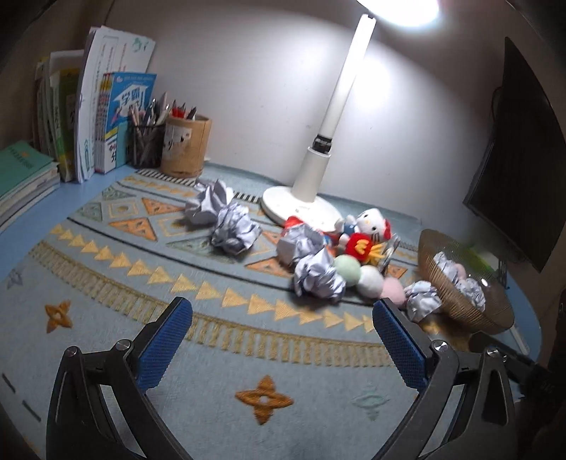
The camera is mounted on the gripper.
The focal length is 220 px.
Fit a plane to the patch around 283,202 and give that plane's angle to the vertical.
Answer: 89°.
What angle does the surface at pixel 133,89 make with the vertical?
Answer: 3°.
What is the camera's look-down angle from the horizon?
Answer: 31°.
